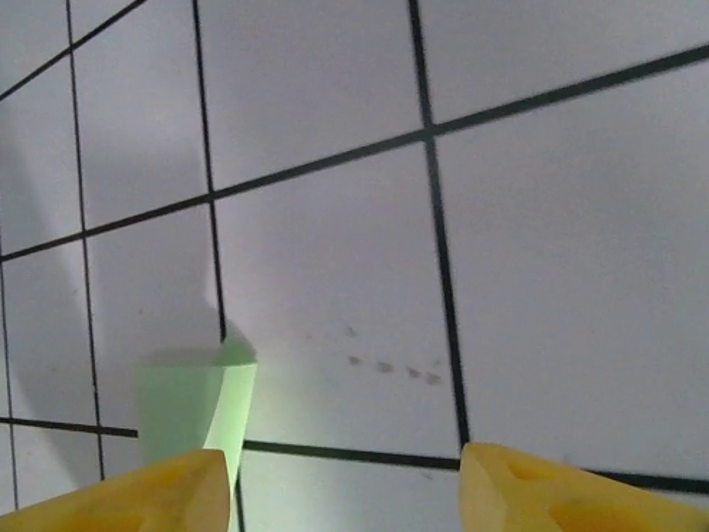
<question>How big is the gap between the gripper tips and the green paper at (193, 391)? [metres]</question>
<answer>0.161 m</answer>
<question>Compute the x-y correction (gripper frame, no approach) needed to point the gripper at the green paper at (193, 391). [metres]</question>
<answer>left 0.060 m, then down 0.082 m</answer>
